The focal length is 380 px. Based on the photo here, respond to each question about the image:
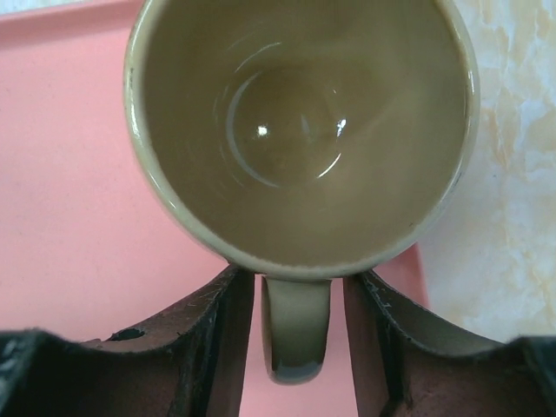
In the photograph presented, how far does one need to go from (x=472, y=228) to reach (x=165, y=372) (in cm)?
17.9

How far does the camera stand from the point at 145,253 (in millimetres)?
178

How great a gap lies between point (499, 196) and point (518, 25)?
3.37 inches

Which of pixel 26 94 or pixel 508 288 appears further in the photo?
pixel 508 288

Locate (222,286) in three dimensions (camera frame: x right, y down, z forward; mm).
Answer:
(-15, 22, 106)

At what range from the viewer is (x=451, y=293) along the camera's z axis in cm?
19.2

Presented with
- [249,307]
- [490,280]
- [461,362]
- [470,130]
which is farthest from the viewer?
[490,280]

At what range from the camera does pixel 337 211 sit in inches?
5.10

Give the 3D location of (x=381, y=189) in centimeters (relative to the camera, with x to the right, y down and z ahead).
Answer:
(3.5, -0.6, 12.3)

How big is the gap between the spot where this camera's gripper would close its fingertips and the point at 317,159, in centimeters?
4.5

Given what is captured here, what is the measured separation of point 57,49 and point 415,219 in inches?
6.28

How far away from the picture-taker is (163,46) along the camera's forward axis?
3.70 inches

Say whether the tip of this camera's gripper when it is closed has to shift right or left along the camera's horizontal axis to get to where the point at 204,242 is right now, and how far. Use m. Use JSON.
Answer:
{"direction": "left", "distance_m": 0.026}

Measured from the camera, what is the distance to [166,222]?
0.177 m

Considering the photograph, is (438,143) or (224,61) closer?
(438,143)

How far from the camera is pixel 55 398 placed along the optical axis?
1.39 inches

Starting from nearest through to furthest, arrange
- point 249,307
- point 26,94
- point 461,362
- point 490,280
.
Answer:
point 461,362 → point 249,307 → point 26,94 → point 490,280

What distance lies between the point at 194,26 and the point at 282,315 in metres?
0.083

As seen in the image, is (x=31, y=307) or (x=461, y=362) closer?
(x=461, y=362)

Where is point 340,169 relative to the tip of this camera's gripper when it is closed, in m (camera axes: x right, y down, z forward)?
(0.017, -0.037, 0.003)

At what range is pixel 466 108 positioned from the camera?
0.326 feet

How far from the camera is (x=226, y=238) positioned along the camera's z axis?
0.096m

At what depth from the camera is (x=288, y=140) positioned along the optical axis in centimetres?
16.1

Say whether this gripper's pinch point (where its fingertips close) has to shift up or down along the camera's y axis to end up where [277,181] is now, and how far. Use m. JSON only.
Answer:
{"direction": "up", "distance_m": 0.033}

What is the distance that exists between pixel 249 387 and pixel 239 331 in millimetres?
101

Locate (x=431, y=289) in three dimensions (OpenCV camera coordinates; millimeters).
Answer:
(81, 43, 190)

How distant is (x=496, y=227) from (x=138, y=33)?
0.608 ft
